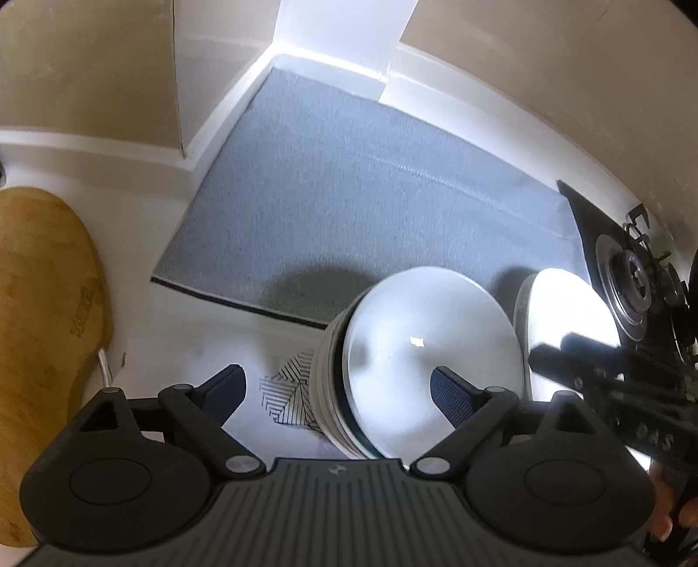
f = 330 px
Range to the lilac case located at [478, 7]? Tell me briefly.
I can't tell, because I don't see any lilac case.
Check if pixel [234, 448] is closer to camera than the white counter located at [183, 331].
Yes.
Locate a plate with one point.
[567, 305]
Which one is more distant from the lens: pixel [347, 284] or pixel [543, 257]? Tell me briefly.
Pixel [543, 257] is more distant.
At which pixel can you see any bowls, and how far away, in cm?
[418, 362], 18.1 cm
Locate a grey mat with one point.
[349, 187]
